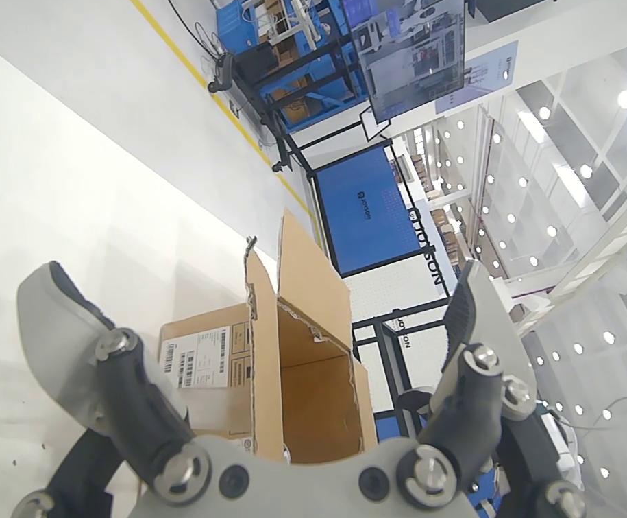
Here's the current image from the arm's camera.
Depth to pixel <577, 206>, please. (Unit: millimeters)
4772 mm
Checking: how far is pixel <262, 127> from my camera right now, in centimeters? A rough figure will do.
312 cm
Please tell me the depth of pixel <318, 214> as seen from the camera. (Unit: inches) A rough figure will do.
158 in
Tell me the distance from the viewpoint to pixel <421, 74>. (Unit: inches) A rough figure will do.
105 in
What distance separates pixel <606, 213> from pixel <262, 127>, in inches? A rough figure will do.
200 in
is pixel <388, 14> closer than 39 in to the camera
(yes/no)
No
